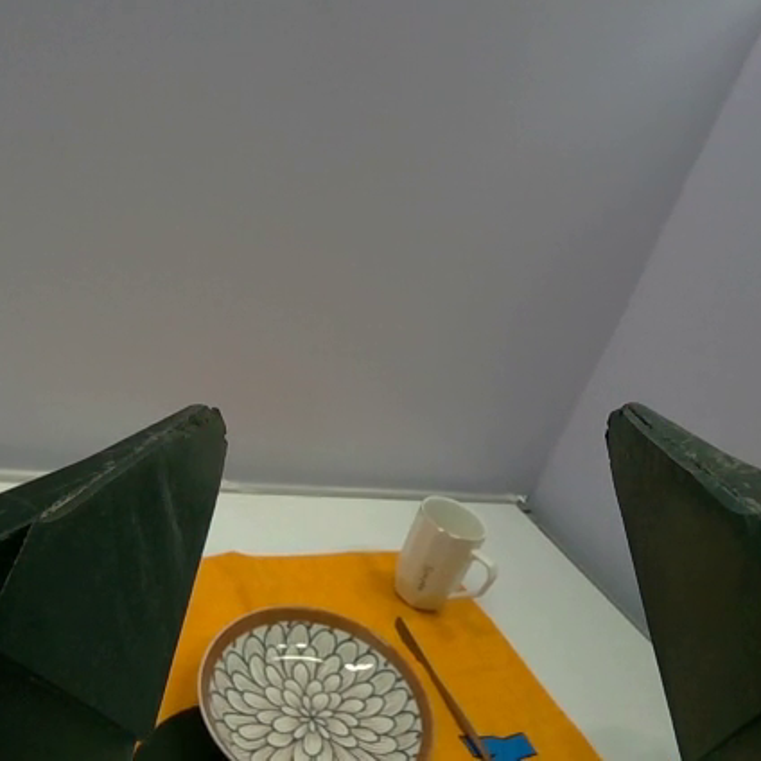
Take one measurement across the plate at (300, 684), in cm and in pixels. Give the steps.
Real span ~ 19.9 cm
Edge pixels: (200, 683), (419, 683)
Span in the image = 419 - 200 = 219 px
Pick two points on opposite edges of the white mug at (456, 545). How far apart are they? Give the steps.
Real span ~ 12.2 cm
Edge pixels: (429, 609), (471, 510)
Span in the image = sqrt((471 - 429)**2 + (609 - 510)**2) = 108 px
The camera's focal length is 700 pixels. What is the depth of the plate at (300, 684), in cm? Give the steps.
Depth = focal length * real span / span in the image = 700 * 19.9 / 219 = 63.6 cm
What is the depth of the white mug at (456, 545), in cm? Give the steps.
Depth = focal length * real span / span in the image = 700 * 12.2 / 108 = 79.1 cm
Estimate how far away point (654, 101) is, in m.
0.979
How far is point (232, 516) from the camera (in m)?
0.833
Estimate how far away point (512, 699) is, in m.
0.730
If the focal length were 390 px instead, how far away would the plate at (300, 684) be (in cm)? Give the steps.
Depth = focal length * real span / span in the image = 390 * 19.9 / 219 = 35.4 cm
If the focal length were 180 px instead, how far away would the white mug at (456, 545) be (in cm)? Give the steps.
Depth = focal length * real span / span in the image = 180 * 12.2 / 108 = 20.3 cm
